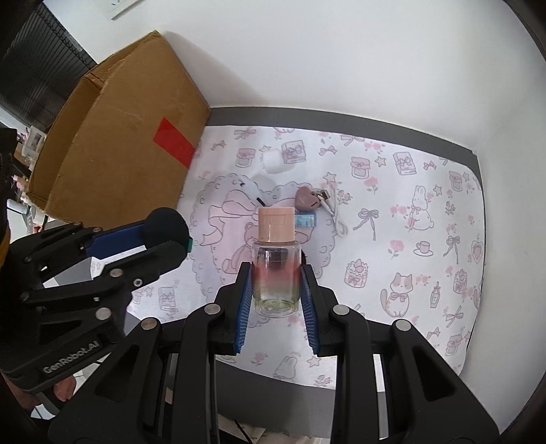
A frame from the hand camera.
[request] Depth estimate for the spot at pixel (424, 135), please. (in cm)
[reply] 29.4 centimeters
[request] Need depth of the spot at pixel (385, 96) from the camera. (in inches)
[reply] 10.3 inches
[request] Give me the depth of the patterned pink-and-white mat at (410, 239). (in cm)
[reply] 26.1 centimeters
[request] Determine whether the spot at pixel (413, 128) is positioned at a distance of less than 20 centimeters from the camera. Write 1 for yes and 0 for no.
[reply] 0
